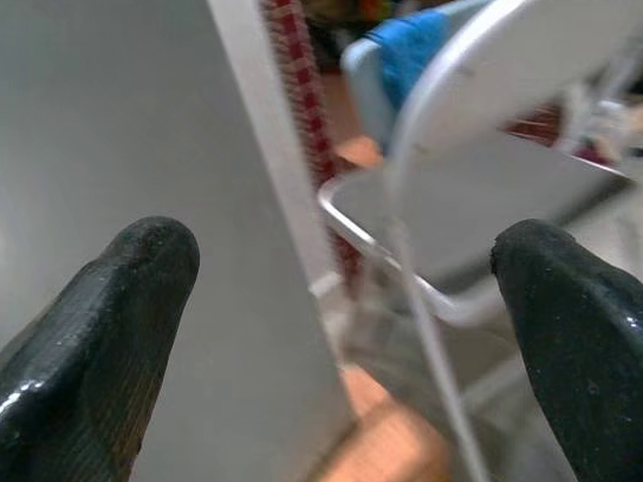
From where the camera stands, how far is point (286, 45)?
0.859 meters

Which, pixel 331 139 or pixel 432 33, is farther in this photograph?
pixel 331 139

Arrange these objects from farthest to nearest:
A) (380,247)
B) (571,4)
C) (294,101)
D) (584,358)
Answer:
(294,101) > (380,247) > (571,4) > (584,358)

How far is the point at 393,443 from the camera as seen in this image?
71.2 cm

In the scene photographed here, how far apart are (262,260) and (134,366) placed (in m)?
0.399

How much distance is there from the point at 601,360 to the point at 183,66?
36.5cm

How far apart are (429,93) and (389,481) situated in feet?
1.771

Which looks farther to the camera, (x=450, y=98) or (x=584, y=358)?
(x=450, y=98)

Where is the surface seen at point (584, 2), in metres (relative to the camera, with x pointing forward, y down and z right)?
(0.386, -0.194, 0.214)

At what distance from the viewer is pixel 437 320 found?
62.0cm

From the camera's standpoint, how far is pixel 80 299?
6.5cm

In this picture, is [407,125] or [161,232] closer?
[161,232]

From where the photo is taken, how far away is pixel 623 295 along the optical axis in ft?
0.227

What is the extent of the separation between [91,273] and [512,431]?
94.6cm

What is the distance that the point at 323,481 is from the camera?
704 millimetres

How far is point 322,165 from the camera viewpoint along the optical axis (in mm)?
976

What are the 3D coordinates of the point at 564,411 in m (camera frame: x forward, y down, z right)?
(0.078, 0.027, 0.039)

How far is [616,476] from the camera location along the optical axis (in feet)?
0.221

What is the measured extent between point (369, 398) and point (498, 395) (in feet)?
0.976

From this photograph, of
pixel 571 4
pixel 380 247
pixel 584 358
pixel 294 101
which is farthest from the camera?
pixel 294 101

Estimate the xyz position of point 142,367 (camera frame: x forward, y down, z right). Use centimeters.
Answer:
(7.4, 2.0, -2.8)

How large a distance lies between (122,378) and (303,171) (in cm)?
91.1

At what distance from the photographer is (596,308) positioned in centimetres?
7.0
